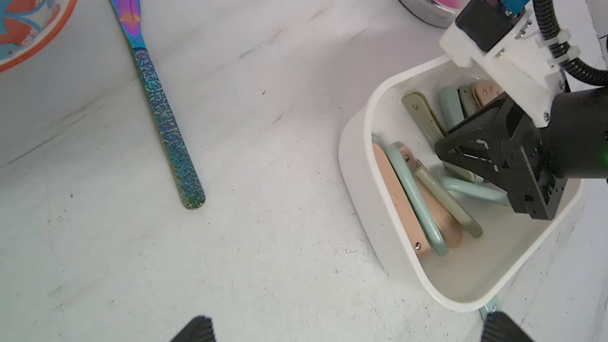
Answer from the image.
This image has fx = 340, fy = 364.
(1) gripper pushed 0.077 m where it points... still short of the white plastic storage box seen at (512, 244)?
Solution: yes
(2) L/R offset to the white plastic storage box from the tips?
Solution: From here, 0.148 m right.
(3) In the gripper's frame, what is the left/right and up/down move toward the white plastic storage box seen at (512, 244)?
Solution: Move the gripper 0.148 m right and 0.118 m down.
